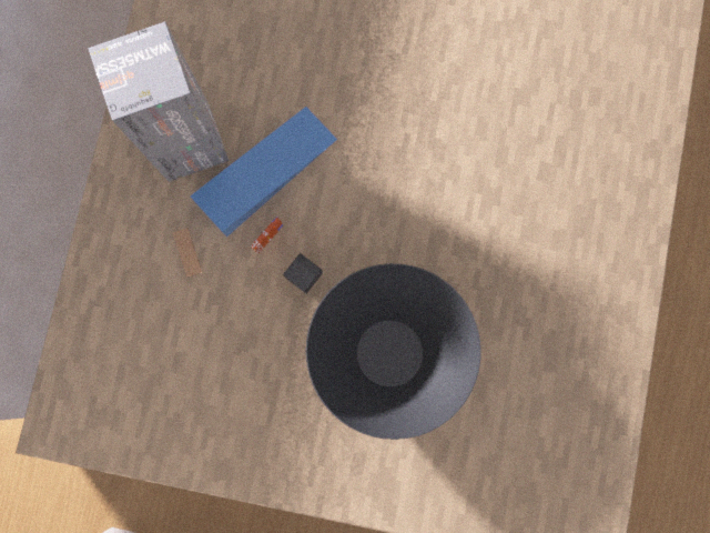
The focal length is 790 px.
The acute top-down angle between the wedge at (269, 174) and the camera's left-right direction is 43 deg.
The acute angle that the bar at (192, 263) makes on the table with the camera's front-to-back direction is 18 deg.
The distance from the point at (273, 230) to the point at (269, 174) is 0.080 m.
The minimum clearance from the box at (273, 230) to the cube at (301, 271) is 0.048 m.
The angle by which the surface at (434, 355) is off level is 54 deg.
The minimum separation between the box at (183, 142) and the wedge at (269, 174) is 0.014 m.
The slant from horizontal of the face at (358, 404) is 57 deg.
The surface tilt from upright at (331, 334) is 32 deg.
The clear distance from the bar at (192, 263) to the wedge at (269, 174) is 0.031 m.
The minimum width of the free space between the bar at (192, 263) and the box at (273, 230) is 0.076 m.
